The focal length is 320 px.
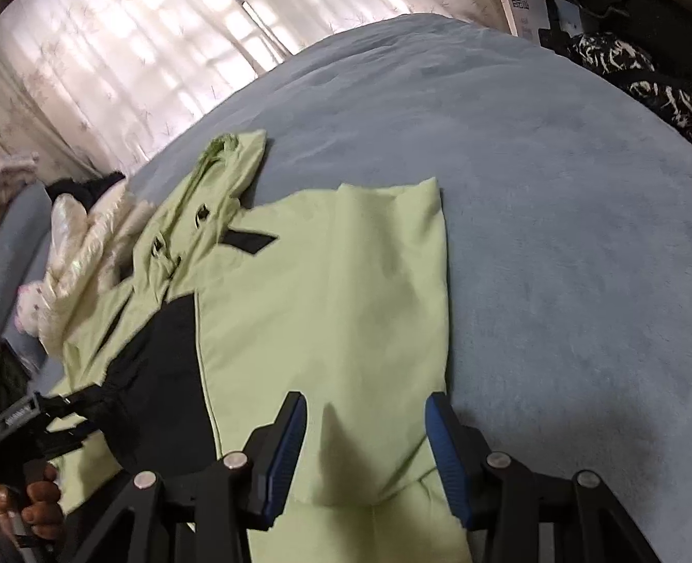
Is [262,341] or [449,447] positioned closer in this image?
[449,447]

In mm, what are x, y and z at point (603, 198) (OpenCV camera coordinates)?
(174, -63, 159)

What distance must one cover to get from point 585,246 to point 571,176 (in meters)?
0.069

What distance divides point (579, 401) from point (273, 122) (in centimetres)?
58.2

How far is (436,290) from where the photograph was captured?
6.67 inches

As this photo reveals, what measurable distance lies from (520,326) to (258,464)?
0.452 ft

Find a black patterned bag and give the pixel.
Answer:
(675, 100)

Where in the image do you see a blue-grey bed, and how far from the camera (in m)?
(596, 250), 0.145 m

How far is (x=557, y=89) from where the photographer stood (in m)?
0.247

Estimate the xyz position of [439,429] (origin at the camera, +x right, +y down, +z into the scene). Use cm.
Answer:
(3.1, 4.9, 9.4)

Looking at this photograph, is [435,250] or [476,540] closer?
[476,540]

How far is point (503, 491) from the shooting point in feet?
0.183

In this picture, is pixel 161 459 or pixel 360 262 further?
pixel 161 459

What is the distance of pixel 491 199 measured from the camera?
203mm

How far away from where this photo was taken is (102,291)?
0.410 metres

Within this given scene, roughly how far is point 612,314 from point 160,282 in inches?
17.90

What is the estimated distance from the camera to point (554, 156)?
0.198 metres

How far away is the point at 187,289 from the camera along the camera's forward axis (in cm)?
32.0

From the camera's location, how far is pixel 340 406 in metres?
0.140
